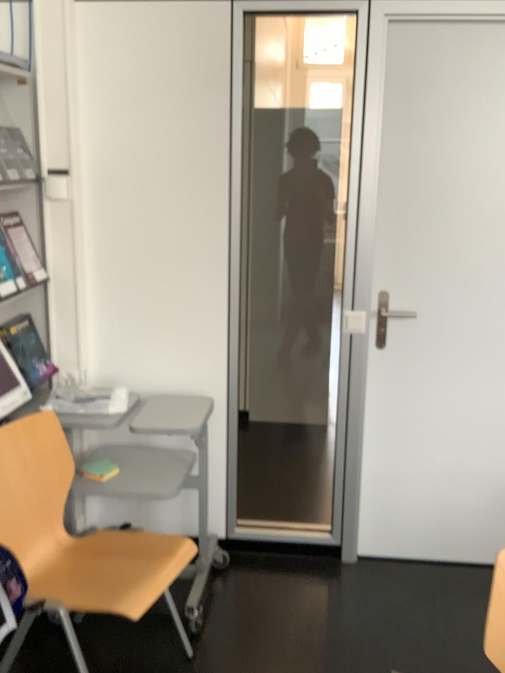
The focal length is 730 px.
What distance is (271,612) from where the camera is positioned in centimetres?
266

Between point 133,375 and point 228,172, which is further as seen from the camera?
point 133,375

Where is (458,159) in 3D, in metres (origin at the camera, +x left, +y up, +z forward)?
(-0.74, 0.64, 2.63)

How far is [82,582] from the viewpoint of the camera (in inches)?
82.0

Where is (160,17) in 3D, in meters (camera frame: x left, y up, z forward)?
(0.33, 1.13, 2.56)

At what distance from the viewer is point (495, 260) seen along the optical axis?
107 inches

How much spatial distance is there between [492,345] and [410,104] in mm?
946

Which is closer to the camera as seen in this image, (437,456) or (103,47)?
(103,47)

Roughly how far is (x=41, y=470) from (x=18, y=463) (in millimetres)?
107

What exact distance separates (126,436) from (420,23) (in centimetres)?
179

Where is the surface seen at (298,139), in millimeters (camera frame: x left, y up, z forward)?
(-267, 1130, 4155)

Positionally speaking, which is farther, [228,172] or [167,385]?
[167,385]

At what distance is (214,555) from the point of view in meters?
2.73

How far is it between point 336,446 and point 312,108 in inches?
82.9

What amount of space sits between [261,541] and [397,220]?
1432 mm

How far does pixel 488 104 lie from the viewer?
102 inches

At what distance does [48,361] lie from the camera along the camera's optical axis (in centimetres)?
281

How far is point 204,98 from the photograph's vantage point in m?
2.60

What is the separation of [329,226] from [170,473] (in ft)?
6.79

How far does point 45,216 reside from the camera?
2.68 meters

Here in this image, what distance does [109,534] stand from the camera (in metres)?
2.51
